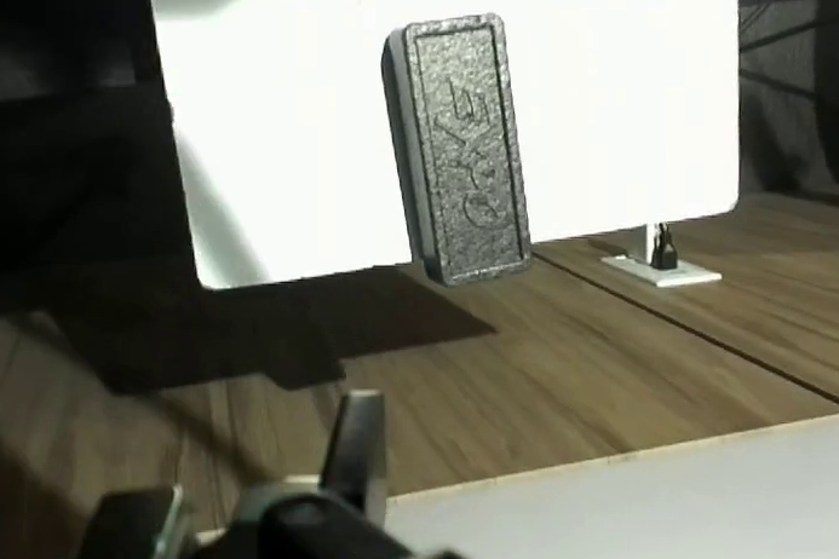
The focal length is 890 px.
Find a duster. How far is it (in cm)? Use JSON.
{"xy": [465, 155], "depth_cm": 42.1}
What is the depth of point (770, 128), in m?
1.498
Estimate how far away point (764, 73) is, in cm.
147.2
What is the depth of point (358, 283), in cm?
103.5
